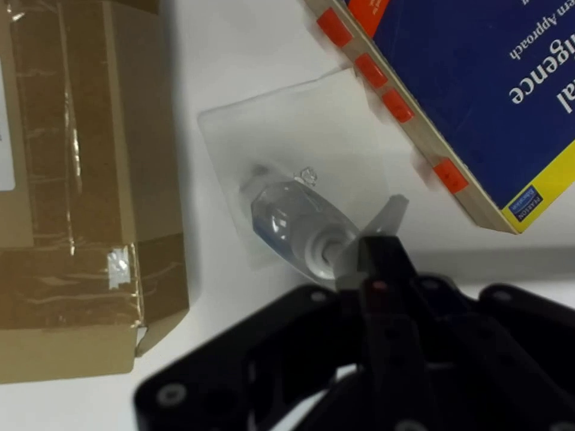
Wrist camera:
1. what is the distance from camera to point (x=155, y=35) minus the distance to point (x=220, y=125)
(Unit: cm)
Roughly -4.7 centimeters
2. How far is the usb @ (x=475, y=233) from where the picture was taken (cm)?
I can't spot any usb.
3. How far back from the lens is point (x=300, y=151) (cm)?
Roughly 33.1 centimeters
